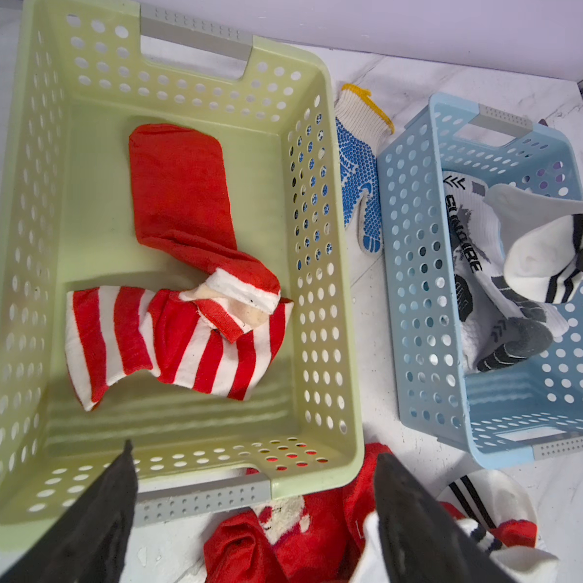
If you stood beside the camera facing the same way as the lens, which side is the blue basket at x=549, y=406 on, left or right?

Right.

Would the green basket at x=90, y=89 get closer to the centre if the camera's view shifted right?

No.

